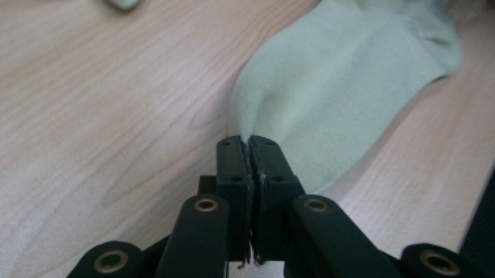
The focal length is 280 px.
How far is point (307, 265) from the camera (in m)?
0.065
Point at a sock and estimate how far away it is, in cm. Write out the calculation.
Position in the image: (335, 76)
Edges: (296, 22), (389, 123)
Size in the image = √((389 - 296)² + (123 - 22)²) = 137 px
Physical size ≈ 7.5 cm
Depth = focal length × physical size / size in the image = 280 × 7.5 / 137 = 15.3 cm
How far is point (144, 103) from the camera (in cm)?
13.6
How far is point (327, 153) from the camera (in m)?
0.124
